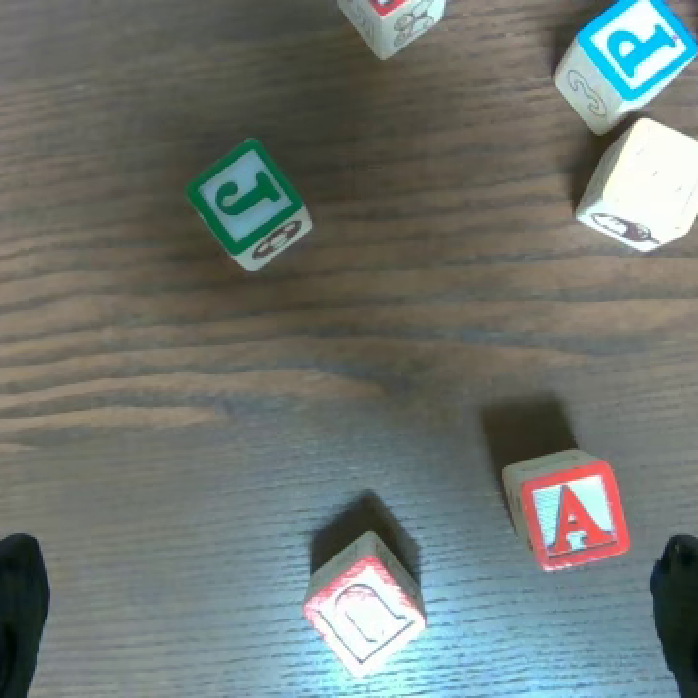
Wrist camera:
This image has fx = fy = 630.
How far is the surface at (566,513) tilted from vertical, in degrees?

89 deg

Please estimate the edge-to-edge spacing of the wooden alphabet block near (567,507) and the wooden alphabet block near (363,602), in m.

0.037 m

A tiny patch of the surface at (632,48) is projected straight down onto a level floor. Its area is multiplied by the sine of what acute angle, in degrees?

89 deg

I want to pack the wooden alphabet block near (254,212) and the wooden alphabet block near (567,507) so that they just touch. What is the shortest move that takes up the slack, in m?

0.107 m

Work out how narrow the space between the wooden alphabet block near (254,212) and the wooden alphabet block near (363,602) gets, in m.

0.099 m

